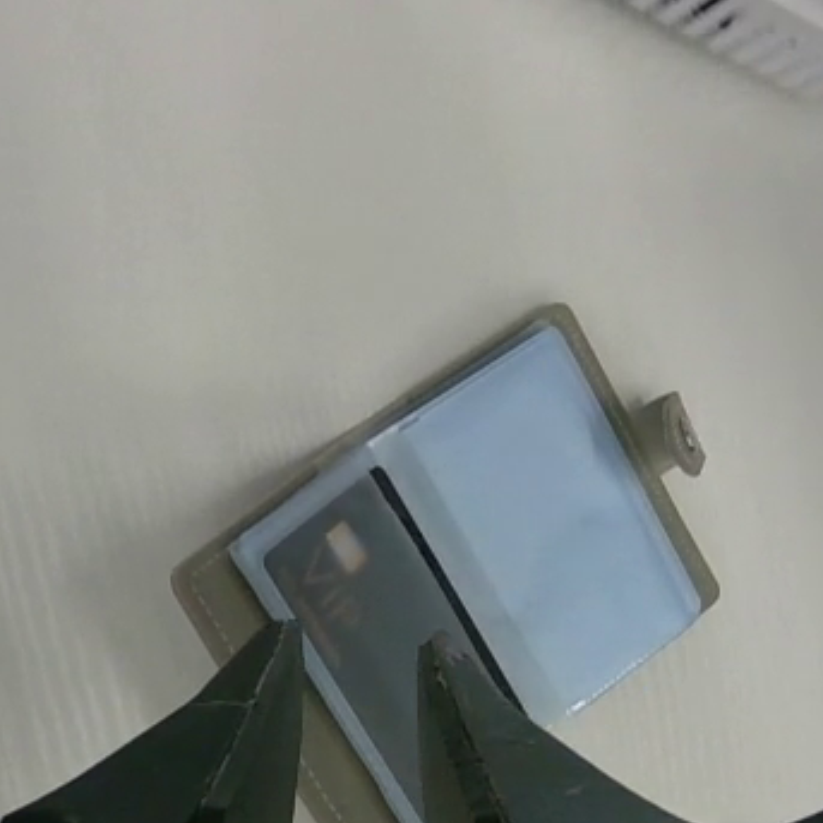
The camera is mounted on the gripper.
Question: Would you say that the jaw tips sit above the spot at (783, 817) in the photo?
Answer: yes

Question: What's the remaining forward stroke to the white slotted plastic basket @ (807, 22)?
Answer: 21.4 cm

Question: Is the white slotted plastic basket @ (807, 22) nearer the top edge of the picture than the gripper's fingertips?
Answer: yes

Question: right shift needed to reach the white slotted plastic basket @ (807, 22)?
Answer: yes

